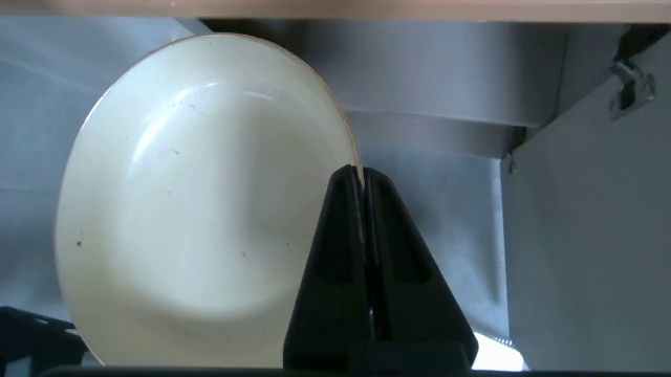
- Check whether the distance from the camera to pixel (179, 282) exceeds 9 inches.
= No
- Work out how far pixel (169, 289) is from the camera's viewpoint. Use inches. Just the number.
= 6.7
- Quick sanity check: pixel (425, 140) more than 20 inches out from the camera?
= Yes
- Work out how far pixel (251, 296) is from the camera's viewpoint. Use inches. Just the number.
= 6.5
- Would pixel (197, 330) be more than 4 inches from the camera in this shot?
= Yes
